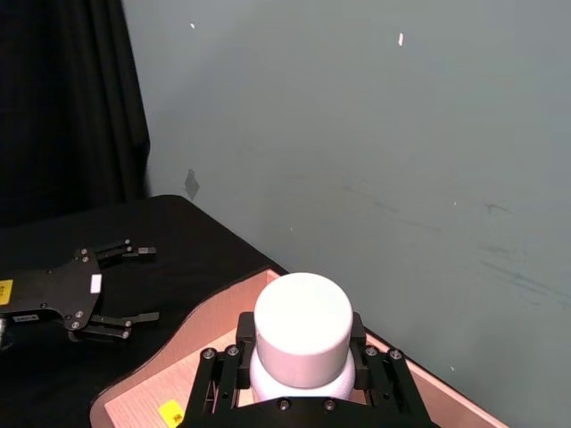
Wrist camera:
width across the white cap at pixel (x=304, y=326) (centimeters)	3.2
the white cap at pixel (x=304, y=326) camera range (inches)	4.7
